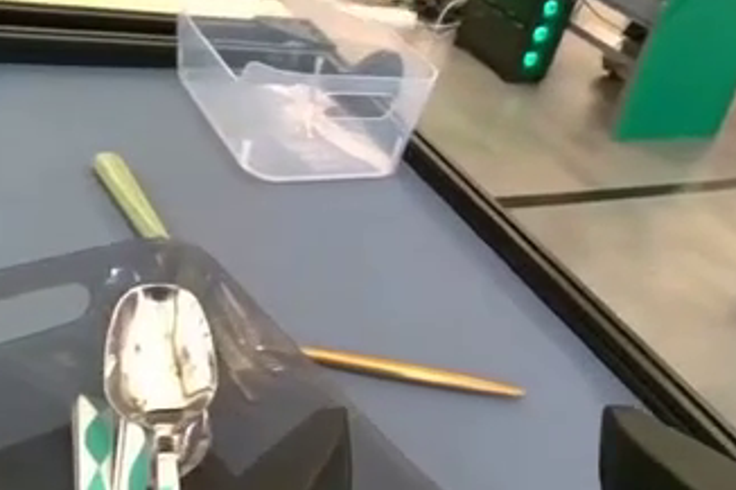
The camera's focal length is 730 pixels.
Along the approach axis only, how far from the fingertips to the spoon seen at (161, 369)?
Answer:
14.8 centimeters in the pointing direction.
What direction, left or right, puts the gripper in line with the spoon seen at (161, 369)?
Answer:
Going by the photo, left.
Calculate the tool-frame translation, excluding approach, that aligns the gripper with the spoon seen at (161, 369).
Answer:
You'd move 9.7 centimeters to the left and 5.3 centimeters down.
